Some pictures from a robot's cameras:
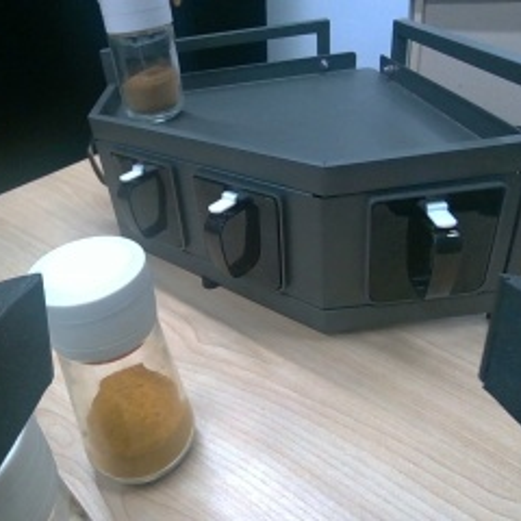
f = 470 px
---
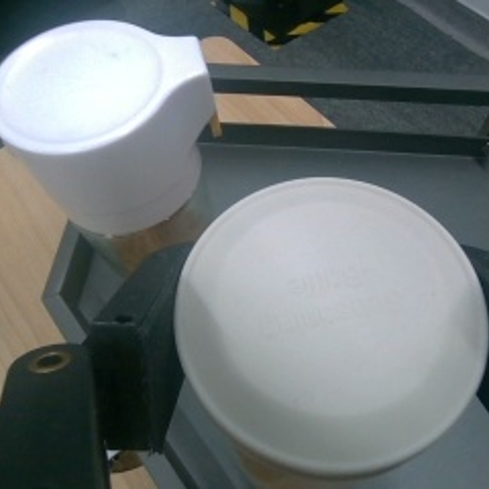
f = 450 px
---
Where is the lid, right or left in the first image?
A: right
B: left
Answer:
B
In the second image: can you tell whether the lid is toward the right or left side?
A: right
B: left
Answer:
A
